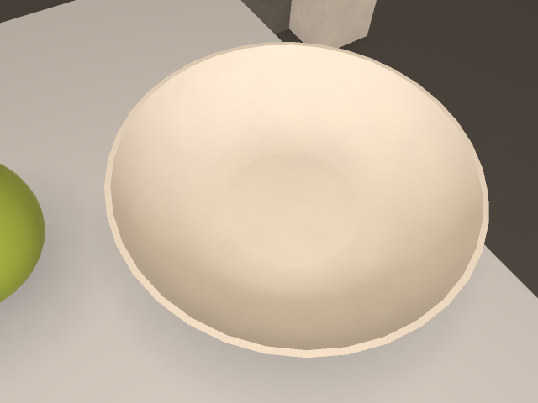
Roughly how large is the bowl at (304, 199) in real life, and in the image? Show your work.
Physical span ~ 19.0 cm
Edges: (105, 199), (487, 199)
Span in the image = 487 - 105 = 382 px
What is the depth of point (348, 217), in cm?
26.3
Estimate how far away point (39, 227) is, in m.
0.215
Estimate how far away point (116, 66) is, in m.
0.330
